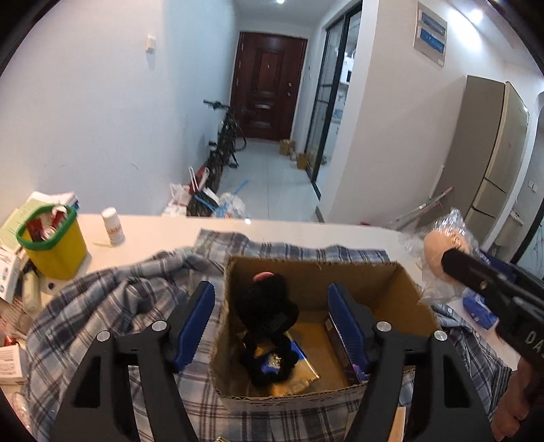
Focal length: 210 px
<question>Which is nearer to the camera, would you say: point (214, 383) or point (336, 263)?
(A) point (214, 383)
(B) point (336, 263)</question>
<answer>A</answer>
<question>Point (243, 186) — depth?
(A) 116 cm
(B) 215 cm</question>
<answer>B</answer>
<question>Which lies at the greater depth: point (175, 116) or point (195, 330)?
(A) point (195, 330)
(B) point (175, 116)</question>
<answer>B</answer>
<question>closest to cam between point (259, 125) and point (285, 203)?
(A) point (285, 203)
(B) point (259, 125)</question>
<answer>A</answer>
<question>Distance from point (259, 125) to point (336, 263)?
(A) 3674 cm
(B) 387 cm
(C) 820 cm
(D) 1736 cm</question>
<answer>B</answer>
